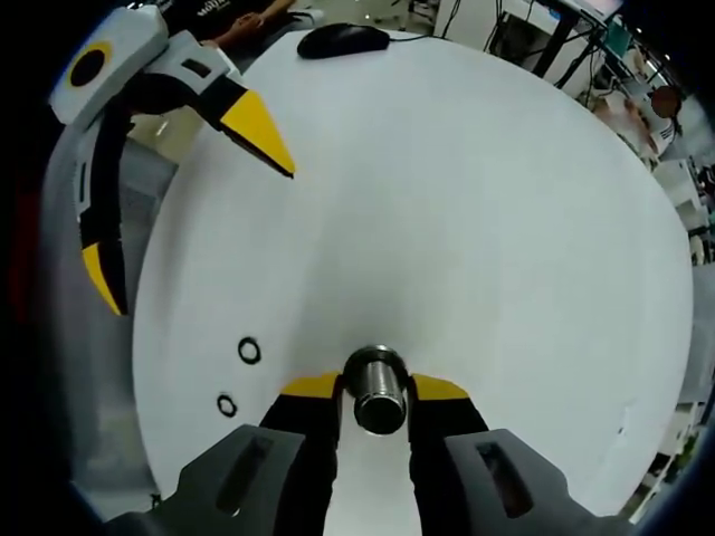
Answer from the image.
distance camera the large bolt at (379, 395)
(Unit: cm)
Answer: 8 cm
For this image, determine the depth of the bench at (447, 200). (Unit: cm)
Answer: 16 cm
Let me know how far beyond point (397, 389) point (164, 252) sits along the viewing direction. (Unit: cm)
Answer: 7 cm
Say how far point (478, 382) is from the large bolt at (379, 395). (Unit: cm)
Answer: 10 cm
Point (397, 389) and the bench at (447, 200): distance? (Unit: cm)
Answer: 13 cm
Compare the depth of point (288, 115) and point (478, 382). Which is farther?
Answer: Point (288, 115)
